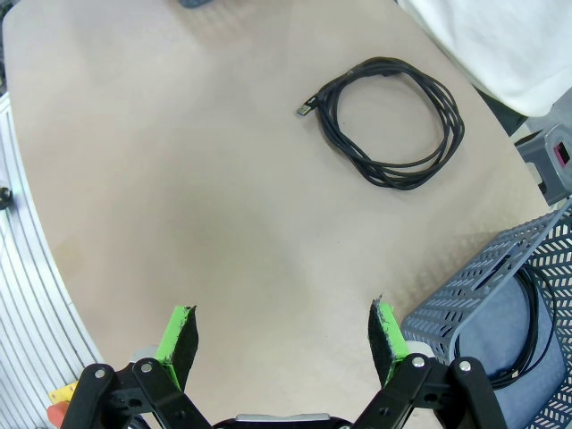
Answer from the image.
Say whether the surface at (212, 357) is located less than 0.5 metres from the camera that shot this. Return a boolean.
True
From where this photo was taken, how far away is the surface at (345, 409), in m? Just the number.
0.307
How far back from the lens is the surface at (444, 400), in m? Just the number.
0.084
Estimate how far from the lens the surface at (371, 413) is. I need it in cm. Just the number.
7.2
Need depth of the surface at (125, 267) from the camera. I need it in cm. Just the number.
32.2
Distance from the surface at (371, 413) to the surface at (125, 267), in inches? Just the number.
12.6
